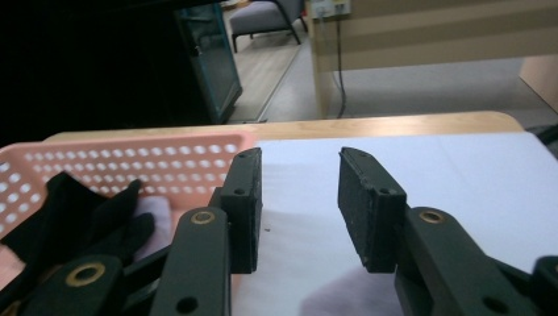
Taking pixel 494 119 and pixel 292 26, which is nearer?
pixel 494 119

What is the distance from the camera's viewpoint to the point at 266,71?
2.496 m

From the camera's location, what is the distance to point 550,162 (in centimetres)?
25.6

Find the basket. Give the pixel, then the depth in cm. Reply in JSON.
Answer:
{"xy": [132, 163], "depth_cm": 28.2}

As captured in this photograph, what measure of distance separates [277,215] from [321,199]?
0.149 feet

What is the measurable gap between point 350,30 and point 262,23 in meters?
1.883

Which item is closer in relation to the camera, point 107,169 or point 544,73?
point 107,169

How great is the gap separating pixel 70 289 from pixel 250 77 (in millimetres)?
2537

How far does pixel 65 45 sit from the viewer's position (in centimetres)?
114.3

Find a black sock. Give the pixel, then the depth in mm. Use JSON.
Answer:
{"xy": [73, 211], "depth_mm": 267}

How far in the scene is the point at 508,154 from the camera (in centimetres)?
27.3

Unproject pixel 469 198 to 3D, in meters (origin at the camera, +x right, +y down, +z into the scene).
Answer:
(0.163, 0.035, 0.242)

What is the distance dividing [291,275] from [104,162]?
0.712 feet

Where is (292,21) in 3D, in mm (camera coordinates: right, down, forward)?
(147, -1393, 2924)

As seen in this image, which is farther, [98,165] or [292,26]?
[292,26]

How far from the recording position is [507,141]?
0.946 ft

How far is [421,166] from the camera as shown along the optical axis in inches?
11.19

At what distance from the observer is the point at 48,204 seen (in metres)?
0.260

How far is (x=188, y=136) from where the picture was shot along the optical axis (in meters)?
0.252
